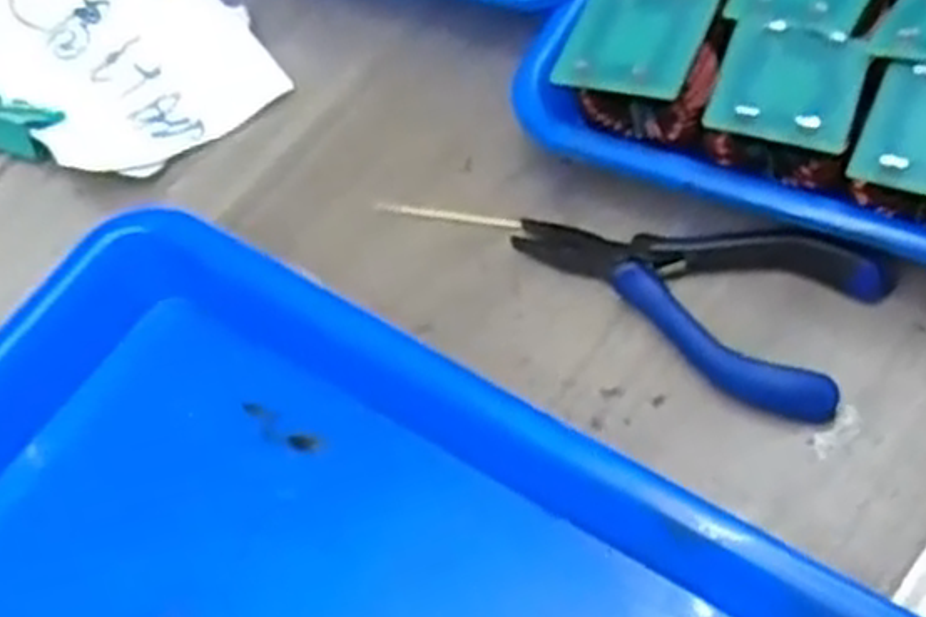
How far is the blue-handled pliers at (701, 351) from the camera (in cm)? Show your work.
Edge pixels: (523, 253), (830, 377)
True size across the line of sight ≈ 11.1 cm
Size in the image = √((830 - 523)² + (377 - 253)²) = 331 px
Focal length ≈ 1150 px
Distance = focal length · true size / size in the image = 1150 · 11.1 / 331 = 38.6 cm
